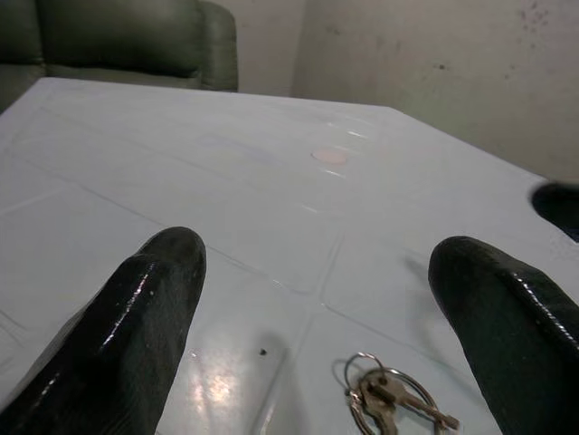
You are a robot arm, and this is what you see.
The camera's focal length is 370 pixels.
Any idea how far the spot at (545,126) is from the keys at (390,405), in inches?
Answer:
35
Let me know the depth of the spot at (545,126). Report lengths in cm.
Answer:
84
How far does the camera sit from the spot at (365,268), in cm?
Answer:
27
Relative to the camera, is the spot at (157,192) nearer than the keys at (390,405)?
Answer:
no
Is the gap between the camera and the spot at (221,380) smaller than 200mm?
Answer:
yes
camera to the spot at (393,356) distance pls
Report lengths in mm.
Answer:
201
